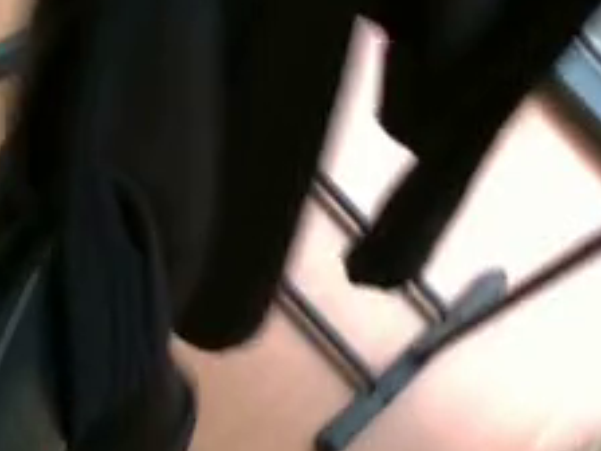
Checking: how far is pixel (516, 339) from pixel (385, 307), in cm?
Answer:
about 24.0 cm
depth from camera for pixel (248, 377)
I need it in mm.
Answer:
about 1230 mm
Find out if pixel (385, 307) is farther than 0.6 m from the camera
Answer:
yes
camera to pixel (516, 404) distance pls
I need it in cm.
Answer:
about 136.3 cm
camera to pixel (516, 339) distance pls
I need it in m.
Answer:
about 1.401 m
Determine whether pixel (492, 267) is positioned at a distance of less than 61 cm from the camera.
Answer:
no
